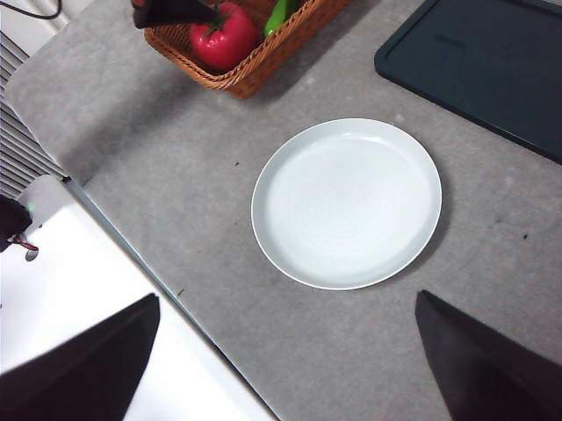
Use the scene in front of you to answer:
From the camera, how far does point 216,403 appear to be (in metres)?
0.357

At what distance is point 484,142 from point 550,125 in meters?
0.057

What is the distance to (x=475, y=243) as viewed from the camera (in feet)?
1.148

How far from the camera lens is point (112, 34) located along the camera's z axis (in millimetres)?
651

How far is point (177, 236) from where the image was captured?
0.445 meters

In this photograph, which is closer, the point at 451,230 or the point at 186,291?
the point at 451,230

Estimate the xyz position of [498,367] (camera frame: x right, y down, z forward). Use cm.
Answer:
(4.3, 3.2, 8.1)

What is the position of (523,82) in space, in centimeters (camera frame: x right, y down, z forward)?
(23.5, -12.7, 39.6)

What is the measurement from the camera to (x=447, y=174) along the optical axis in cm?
38.4

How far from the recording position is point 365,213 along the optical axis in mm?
387

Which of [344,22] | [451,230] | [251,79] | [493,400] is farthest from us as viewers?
[344,22]

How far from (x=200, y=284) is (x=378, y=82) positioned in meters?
0.300

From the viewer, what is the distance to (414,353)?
32.8 cm

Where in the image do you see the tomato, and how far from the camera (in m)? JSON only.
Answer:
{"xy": [224, 39], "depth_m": 0.477}

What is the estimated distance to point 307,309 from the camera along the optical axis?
14.51 inches

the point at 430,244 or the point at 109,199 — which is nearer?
the point at 430,244

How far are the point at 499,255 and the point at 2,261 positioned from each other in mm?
568

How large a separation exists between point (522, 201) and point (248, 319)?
27.2 centimetres
